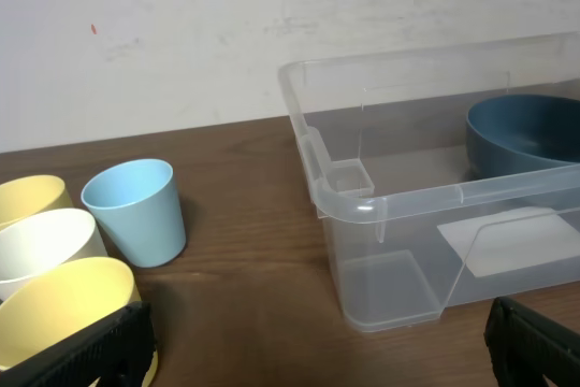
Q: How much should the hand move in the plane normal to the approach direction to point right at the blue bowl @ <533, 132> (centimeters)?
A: Aligning the claw with the blue bowl @ <533, 132> in gripper coordinates takes 27 centimeters right and 5 centimeters down.
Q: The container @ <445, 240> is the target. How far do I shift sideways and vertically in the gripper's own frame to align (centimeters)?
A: The in-plane displacement from the gripper axis to the container @ <445, 240> amounts to 8 centimeters right and 4 centimeters down.
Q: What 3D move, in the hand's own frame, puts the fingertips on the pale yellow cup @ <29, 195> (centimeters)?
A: In the end effector's own frame, reaching the pale yellow cup @ <29, 195> takes a move of 26 centimeters left, 7 centimeters down and 22 centimeters forward.
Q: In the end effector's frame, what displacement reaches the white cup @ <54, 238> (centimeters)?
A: In the gripper's frame, the offset from the fingertips to the white cup @ <54, 238> is 21 centimeters left, 8 centimeters down and 17 centimeters forward.
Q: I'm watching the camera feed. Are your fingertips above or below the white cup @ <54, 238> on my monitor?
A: In the photo, the fingertips are below the white cup @ <54, 238>.
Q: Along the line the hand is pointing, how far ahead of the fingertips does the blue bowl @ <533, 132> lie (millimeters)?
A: The blue bowl @ <533, 132>: 345 millimeters.
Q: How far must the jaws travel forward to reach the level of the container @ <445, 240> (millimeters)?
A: The container @ <445, 240> is 106 millimeters ahead.
